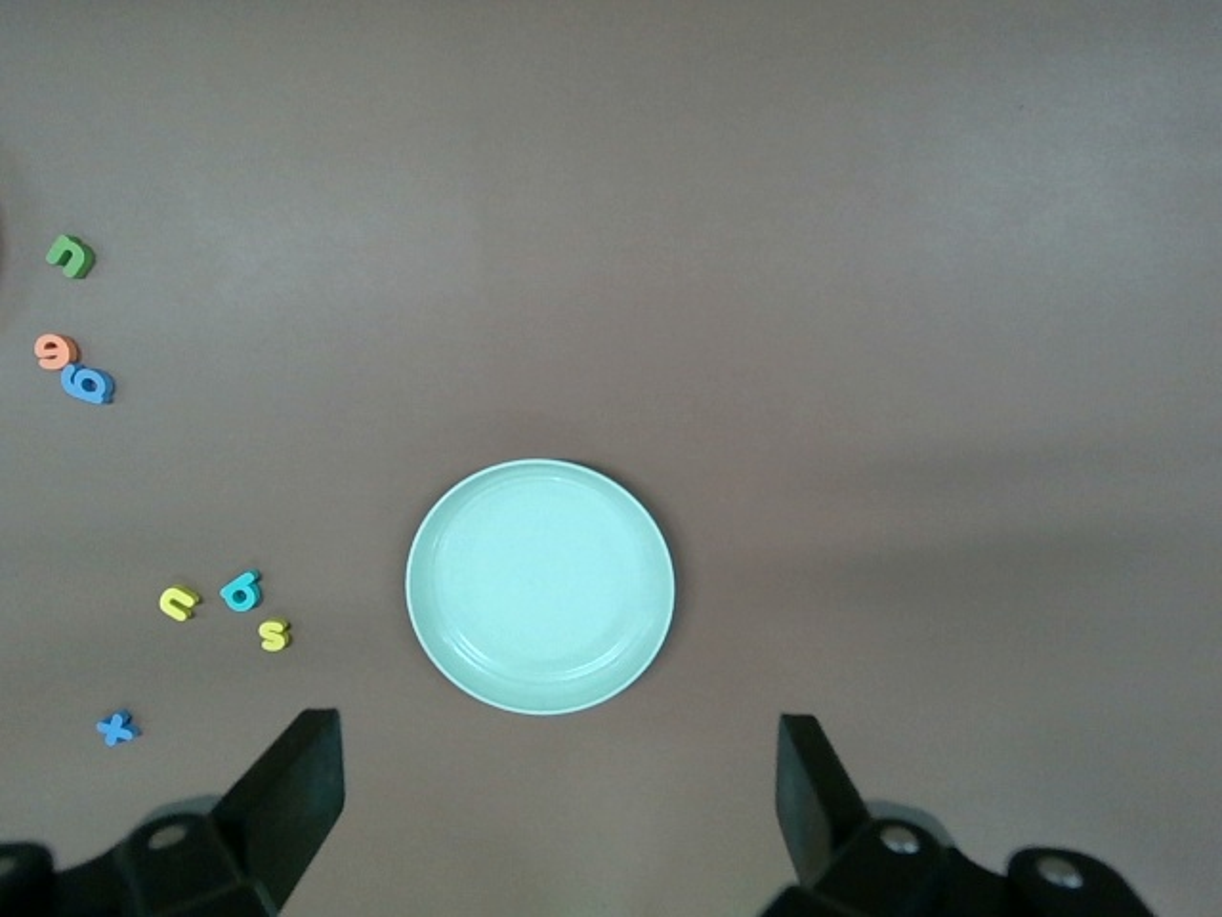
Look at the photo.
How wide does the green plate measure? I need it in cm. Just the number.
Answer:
20.0
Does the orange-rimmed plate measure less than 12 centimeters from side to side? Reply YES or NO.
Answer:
No orange-rimmed plate in view
